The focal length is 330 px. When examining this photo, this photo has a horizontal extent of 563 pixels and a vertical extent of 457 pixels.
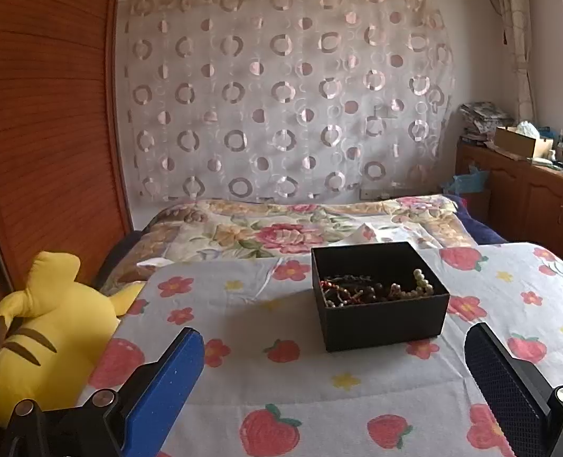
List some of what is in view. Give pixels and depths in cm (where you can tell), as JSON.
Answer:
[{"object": "yellow plush toy", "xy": [39, 343]}, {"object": "bed", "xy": [336, 431], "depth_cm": 21.9}, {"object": "black box", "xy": [378, 294]}]

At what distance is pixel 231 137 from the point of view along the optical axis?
2.09 m

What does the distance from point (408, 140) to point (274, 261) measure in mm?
1931

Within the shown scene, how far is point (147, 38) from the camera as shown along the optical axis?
5.918ft

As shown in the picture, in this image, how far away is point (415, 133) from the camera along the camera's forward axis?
2.05m

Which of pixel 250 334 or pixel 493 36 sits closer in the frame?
pixel 250 334

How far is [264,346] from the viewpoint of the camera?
323 mm

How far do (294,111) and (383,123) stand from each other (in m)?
0.61

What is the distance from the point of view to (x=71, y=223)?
2.919 ft

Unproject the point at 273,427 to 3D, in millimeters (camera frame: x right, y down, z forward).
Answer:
(-12, 161, 229)

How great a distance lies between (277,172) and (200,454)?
2.06 metres

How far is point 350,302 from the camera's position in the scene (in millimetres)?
350

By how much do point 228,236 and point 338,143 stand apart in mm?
1222

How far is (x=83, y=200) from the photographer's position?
97.0 cm

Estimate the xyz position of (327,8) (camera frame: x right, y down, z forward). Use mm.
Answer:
(241, -1447, 1766)

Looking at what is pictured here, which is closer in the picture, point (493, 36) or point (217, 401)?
point (217, 401)

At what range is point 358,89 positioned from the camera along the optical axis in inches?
77.72

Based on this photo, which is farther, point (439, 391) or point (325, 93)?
point (325, 93)
